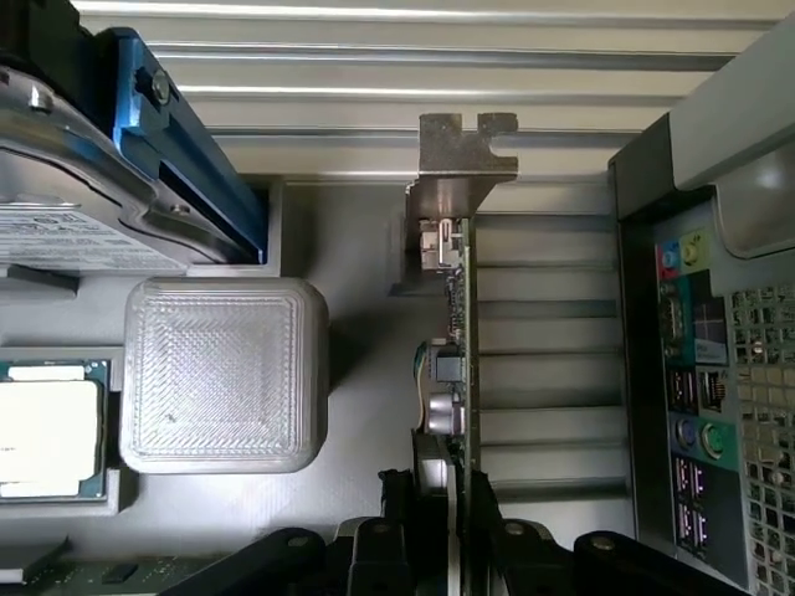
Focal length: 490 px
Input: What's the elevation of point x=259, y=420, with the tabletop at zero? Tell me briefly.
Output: It's 14.2 cm up.
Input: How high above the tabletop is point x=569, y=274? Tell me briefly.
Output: Its height is 0.0 cm.
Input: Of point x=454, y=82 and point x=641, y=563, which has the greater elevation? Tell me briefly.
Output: Point x=641, y=563 is higher.
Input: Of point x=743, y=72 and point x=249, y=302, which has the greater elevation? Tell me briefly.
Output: It's point x=249, y=302.
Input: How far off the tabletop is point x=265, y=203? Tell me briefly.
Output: Its height is 4.1 cm.
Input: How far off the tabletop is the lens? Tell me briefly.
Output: It's 21.2 cm up.
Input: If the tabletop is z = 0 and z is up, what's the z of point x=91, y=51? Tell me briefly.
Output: It's 13.8 cm up.
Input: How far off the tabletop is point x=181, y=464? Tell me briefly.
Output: It's 14.0 cm up.
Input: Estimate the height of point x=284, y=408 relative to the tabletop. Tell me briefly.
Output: It's 14.2 cm up.
